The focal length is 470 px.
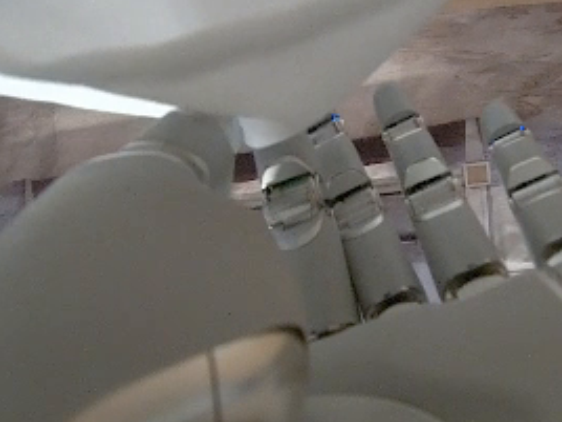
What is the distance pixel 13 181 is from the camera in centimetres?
70.8

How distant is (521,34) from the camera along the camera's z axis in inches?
20.06

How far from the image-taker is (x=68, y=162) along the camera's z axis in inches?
26.41

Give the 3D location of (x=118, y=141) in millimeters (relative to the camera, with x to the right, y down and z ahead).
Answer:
(-215, -87, 647)

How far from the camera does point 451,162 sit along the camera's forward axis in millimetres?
516

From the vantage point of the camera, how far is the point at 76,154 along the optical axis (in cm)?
66.6

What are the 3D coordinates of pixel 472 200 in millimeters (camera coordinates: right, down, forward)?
(218, -11, 509)

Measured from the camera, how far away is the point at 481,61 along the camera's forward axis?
518 mm

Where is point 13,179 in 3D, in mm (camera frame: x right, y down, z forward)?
(-381, -43, 708)

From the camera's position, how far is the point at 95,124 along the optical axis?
0.656 m

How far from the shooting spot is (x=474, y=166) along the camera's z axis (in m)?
0.509

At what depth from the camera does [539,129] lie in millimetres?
494
